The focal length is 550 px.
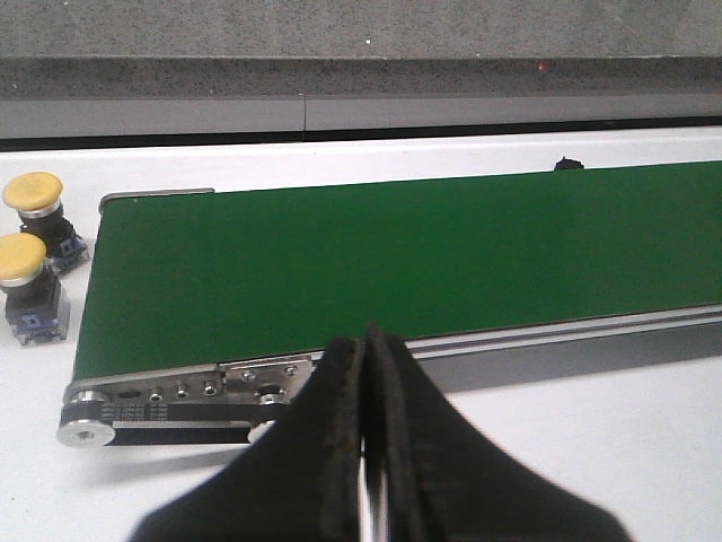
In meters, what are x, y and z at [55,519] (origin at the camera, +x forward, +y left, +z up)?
(0.308, 0.170, -0.152)

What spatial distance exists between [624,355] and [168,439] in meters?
0.32

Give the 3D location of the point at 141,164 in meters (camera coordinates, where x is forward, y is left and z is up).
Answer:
(0.531, 0.210, 0.078)

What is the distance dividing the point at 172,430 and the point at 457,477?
0.919 feet

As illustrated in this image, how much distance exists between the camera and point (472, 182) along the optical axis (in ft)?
1.45

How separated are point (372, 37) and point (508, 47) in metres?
0.14

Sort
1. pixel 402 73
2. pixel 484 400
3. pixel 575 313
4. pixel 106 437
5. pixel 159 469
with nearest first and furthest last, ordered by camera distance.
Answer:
pixel 106 437, pixel 159 469, pixel 575 313, pixel 484 400, pixel 402 73

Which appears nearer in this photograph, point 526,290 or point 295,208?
point 526,290

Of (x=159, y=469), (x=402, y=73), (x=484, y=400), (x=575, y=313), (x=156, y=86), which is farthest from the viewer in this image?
(x=402, y=73)

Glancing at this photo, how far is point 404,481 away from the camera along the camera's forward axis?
0.07m

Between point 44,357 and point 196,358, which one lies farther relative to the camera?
point 44,357

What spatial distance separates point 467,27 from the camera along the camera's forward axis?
0.58m

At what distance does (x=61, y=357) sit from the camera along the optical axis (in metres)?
0.38

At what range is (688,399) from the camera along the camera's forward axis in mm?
395

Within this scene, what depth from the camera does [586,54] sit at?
1.879ft

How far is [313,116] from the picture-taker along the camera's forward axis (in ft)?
1.87

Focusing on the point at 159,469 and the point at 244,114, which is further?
the point at 244,114

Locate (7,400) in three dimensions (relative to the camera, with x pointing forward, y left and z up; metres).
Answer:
(0.355, 0.226, -0.098)

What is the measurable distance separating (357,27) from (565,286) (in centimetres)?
34.5

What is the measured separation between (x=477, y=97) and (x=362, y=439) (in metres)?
0.54

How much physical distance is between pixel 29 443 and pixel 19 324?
0.254 ft

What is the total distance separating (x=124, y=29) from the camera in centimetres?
51.6

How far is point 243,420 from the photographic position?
30.9 cm
